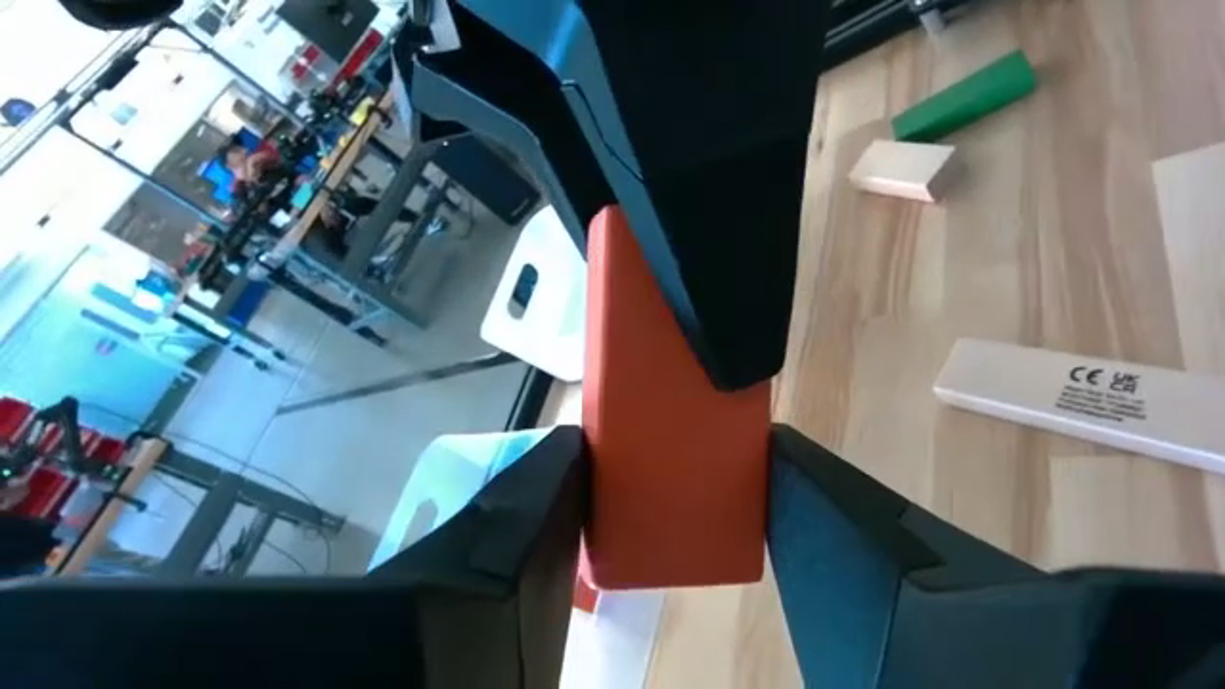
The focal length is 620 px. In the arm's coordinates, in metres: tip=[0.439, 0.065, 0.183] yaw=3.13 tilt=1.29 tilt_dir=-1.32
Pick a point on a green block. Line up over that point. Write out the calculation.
Green block: pixel (1002, 83)
Going straight down, the gripper lands at: (674, 457)
Offset right in the picture: about 0.134 m
Offset up in the picture: about 0.301 m
Picture right, in the arm's axes = (cos(yaw), sin(yaw)) = (cos(3.13), sin(3.13)) = (-1.000, 0.012)
Picture up, in the arm's axes = (-sin(yaw), cos(yaw)) = (-0.012, -1.000)
Move = offset right * picture right + offset up * picture up = 0.134 * (-1.000, 0.012) + 0.301 * (-0.012, -1.000) = (-0.138, -0.299) m
Target = tip + move = (0.439, 0.065) + (-0.138, -0.299) = (0.301, -0.234) m
Distance to move = sqrt((-0.138)^2 + (-0.299)^2) = 0.329 m
Lined up before the move (within 0.02 m)? 0.329 >= 0.02, so no
